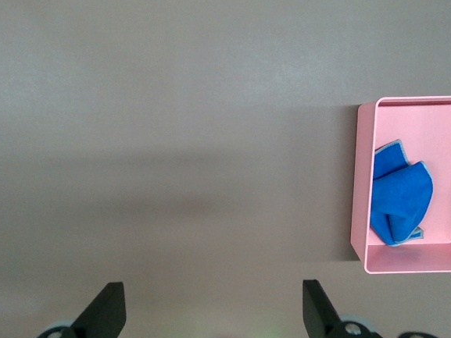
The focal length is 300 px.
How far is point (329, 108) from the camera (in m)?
0.600
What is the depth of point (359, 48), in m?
0.575
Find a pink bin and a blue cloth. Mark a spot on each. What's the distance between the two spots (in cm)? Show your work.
Pink bin: pixel (438, 129), depth ≈ 60.3 cm
Blue cloth: pixel (402, 190), depth ≈ 57.5 cm
Difference in the image plane ≈ 15.1 cm
Depth difference = 60.3 - 57.5 = 2.8 cm
Distance = √(difference in the image plane² + depth difference²) = √(15.1² + 2.8²) = 15.4 cm
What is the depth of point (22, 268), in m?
0.689
